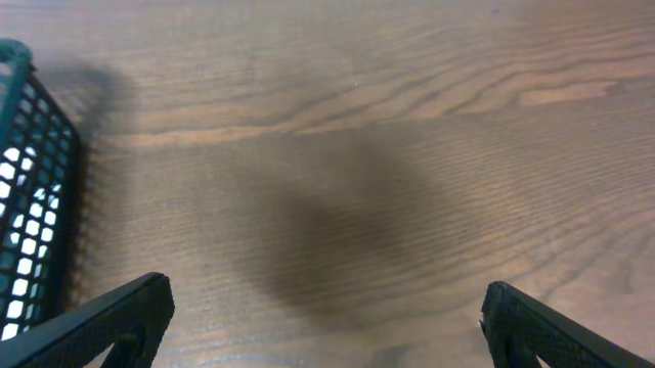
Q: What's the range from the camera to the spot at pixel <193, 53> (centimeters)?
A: About 33.5 centimeters.
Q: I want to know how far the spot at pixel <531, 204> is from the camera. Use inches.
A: Estimated at 10.9 inches.
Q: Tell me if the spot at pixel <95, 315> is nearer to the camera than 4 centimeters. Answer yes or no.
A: No
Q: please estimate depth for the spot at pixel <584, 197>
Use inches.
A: Roughly 11.2 inches.
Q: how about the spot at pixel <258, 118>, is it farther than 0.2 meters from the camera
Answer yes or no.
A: Yes
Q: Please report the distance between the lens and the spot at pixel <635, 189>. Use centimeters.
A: The camera is 29.0 centimeters from the spot at pixel <635, 189>.
